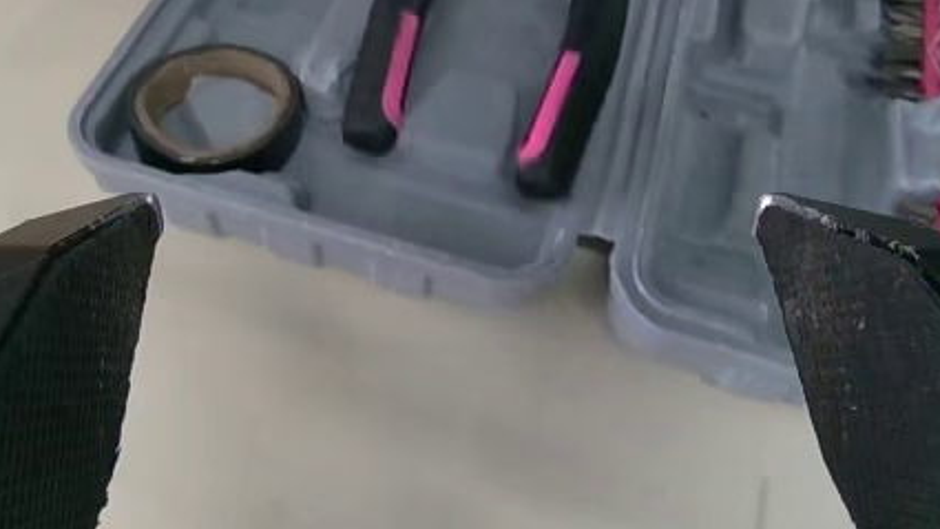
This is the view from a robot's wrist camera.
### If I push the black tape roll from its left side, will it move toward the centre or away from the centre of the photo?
toward the centre

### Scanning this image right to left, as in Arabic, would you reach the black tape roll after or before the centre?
after

